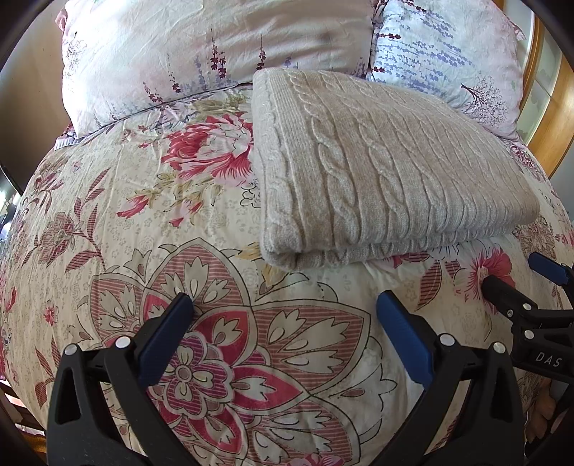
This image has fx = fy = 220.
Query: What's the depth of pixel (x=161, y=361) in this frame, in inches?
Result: 2.7 inches
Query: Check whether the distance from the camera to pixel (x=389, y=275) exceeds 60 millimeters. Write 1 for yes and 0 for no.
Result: 1
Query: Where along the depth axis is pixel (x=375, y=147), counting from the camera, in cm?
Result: 10.1 centimeters
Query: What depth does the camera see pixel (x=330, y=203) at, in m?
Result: 0.088 meters
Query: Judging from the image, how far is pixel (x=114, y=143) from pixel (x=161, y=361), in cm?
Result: 27.5 centimeters
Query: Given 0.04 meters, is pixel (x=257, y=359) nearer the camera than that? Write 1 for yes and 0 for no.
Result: 0
